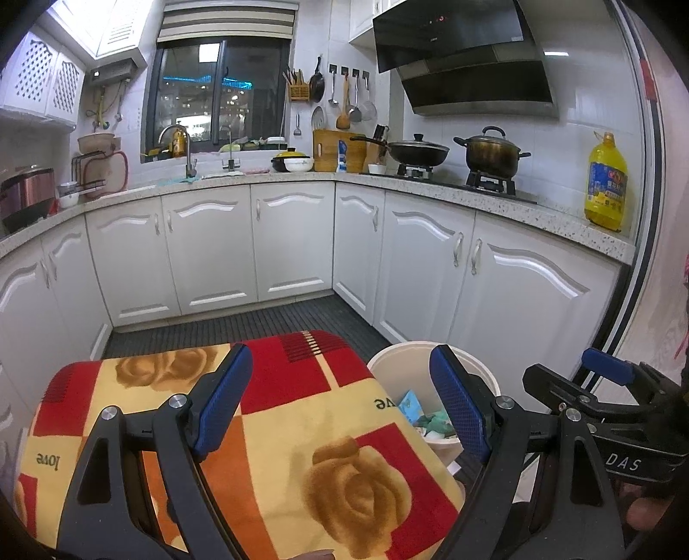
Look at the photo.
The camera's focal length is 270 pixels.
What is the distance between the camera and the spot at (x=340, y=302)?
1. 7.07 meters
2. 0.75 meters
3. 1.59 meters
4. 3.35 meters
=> 3
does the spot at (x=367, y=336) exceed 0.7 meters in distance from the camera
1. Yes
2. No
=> 1
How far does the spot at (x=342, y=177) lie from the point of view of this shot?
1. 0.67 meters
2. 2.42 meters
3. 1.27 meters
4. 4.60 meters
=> 3
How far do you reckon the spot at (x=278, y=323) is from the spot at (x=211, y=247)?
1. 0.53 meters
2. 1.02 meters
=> 1
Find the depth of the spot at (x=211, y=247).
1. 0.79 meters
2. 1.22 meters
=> 2
